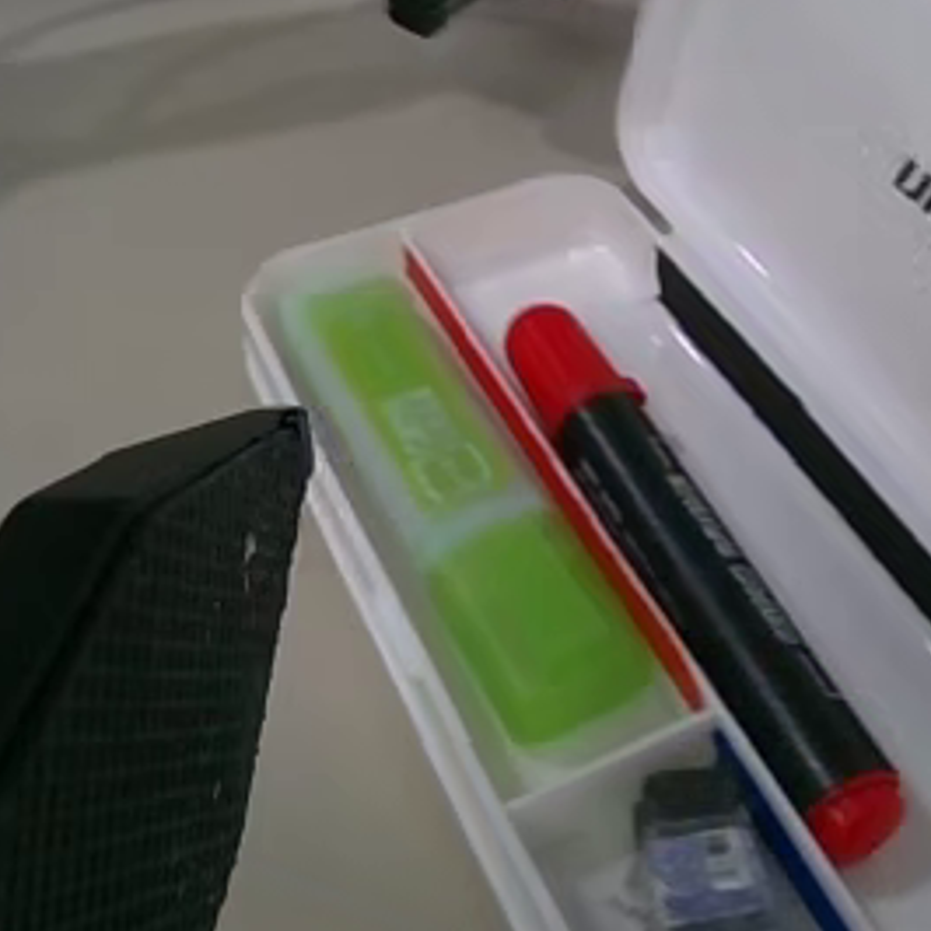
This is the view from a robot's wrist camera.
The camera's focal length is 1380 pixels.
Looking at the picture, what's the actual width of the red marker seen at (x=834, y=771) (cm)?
About 1.7 centimeters across.
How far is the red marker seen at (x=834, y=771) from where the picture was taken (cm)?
Roughly 21.4 centimeters from the viewpoint.
